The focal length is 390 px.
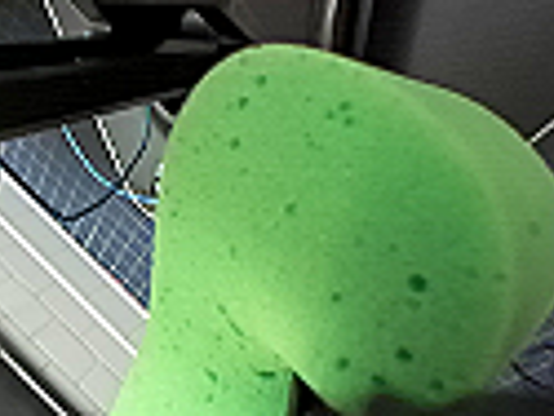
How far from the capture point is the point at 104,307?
1.048 m

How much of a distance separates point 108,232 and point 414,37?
932 mm

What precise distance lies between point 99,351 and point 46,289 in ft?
0.716

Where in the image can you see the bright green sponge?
(343,223)

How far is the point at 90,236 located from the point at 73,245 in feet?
0.261

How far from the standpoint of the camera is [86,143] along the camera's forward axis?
51.8cm

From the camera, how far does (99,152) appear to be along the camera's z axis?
0.512m

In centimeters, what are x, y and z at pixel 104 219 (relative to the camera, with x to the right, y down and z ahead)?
(-46.7, 3.0, 102.4)

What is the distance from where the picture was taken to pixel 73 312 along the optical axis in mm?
999

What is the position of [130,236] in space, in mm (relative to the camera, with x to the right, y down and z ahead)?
(-390, 77, 1014)

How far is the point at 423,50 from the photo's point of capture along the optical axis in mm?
340

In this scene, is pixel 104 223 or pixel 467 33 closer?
pixel 467 33

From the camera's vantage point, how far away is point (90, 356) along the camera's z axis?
960 mm

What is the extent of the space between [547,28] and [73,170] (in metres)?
0.911

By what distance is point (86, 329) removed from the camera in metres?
0.992

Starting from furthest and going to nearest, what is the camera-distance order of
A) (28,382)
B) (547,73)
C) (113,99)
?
(28,382) > (547,73) > (113,99)

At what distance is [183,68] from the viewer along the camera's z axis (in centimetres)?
20.5

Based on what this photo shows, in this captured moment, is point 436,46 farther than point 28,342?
No
